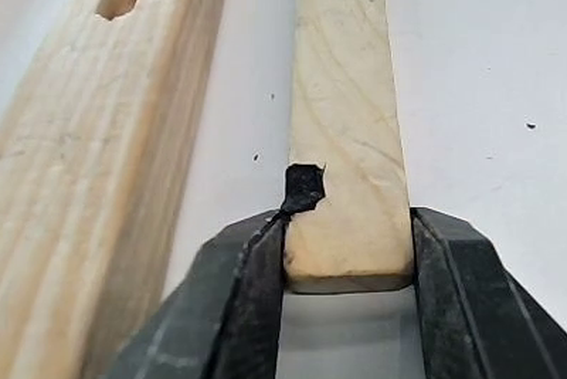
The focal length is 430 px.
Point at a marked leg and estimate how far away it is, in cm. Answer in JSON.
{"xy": [92, 151], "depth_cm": 9.7}
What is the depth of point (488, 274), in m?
0.068
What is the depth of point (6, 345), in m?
0.075
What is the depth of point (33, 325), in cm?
7.6
